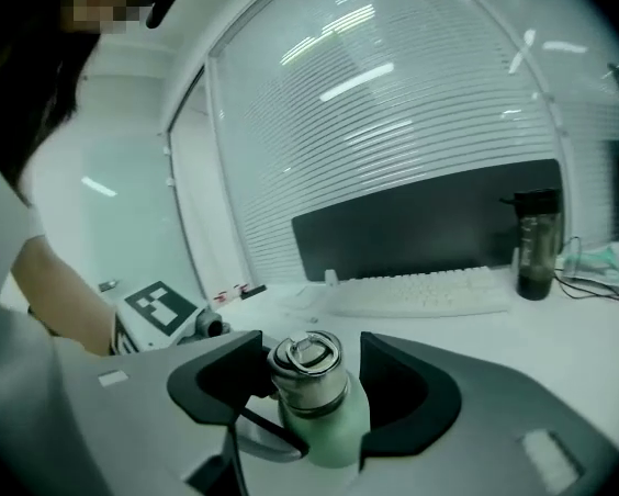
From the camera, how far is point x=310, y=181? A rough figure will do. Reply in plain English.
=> Looks like 52 cm.
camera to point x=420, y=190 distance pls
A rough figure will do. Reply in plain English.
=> I'd estimate 33 cm.
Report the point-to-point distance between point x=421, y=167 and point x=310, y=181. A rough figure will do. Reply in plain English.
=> Approximately 33 cm.
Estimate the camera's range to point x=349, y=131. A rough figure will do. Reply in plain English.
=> Point x=349, y=131 sits about 41 cm away.
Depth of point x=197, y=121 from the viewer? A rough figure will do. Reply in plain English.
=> Looks like 153 cm.
